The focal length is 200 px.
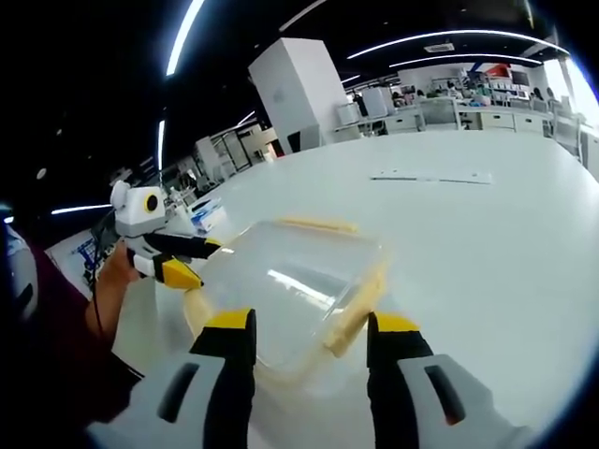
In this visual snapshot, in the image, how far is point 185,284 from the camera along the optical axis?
16.9cm

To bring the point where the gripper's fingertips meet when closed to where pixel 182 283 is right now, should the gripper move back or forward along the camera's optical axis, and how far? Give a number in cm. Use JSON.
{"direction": "forward", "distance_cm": 4.0}

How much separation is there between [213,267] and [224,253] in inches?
1.00

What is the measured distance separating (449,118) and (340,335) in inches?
91.76

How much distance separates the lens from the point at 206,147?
17.087 feet

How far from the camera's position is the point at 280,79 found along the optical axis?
2584 millimetres

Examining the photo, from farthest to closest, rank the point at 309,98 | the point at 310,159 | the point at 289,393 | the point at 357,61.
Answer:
the point at 357,61
the point at 309,98
the point at 310,159
the point at 289,393

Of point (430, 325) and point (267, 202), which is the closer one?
point (430, 325)

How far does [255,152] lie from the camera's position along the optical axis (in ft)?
18.793

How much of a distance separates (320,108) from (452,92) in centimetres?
453.6

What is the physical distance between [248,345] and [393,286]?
17.3 cm

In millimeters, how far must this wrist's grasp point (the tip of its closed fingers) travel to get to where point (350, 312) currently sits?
24

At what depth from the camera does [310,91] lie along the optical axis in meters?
2.548

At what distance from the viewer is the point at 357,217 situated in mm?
348

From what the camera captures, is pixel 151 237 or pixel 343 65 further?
pixel 343 65

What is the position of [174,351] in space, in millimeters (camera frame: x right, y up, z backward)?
(-213, -191, -207)

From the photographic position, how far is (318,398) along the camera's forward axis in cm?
12.4

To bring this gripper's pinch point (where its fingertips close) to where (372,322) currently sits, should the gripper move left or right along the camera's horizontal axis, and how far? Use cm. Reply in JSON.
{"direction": "right", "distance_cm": 2.1}

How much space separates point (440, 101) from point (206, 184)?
5.816 meters

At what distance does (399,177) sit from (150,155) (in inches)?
259.86

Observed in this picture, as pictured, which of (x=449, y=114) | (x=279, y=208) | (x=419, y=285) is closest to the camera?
(x=419, y=285)

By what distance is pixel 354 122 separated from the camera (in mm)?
2501

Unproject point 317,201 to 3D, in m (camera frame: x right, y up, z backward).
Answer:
(0.014, 0.065, -0.477)

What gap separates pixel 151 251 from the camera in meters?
0.181

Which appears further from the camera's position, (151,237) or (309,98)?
(309,98)

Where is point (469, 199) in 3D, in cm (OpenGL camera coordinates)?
(27.1, 5.0, -26.0)

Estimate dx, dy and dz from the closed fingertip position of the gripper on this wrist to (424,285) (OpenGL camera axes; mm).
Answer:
(109, -6, -54)
